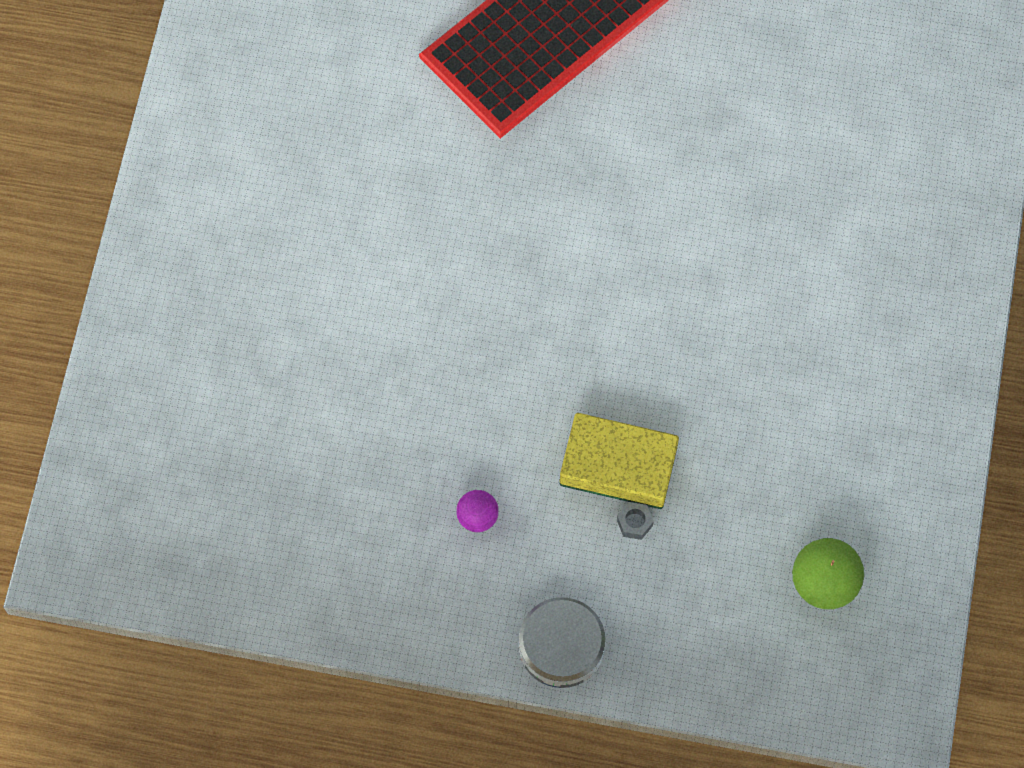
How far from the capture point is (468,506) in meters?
2.627

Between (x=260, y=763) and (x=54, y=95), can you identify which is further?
(x=54, y=95)

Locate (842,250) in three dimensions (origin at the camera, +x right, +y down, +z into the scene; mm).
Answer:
(347, -140, 2769)

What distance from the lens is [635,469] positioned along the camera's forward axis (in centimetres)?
264.8

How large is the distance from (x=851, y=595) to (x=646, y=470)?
0.239 m

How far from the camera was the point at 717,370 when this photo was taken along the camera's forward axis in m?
2.722

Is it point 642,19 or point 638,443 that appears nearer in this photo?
point 638,443

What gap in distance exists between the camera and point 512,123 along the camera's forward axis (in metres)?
2.806

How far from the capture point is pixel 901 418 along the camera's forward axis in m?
2.704

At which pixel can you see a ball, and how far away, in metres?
[477, 511], 2.625 metres

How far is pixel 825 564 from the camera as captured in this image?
2.581 m

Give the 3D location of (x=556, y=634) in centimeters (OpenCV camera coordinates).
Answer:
(4.4, 24.6, 258.8)

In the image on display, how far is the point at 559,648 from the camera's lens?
2.583 metres

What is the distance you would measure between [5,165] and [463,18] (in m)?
1.164

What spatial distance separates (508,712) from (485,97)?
3.356 ft

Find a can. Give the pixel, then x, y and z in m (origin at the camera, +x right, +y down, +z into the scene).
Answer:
(561, 642), at (0.048, 0.253, 2.585)

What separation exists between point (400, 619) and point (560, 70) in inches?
24.56

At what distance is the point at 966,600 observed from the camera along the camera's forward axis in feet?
8.649

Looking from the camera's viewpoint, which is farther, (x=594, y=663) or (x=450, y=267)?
(x=450, y=267)
